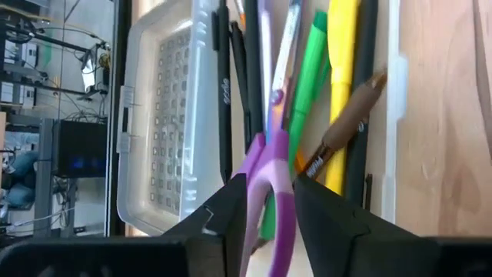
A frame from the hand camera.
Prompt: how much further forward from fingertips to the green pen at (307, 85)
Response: About 50 mm.

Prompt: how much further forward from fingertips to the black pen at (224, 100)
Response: About 88 mm.

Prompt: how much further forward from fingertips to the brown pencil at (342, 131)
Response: About 24 mm.

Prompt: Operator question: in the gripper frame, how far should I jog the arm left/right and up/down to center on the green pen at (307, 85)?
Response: Right 24 mm; up 37 mm.

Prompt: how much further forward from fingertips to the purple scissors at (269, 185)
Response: About 13 mm.

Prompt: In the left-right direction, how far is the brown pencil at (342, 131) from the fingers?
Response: Right 38 mm.

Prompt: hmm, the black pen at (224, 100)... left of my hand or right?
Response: Left.

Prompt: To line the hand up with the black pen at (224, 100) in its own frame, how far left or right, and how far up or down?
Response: Left 28 mm; up 20 mm.

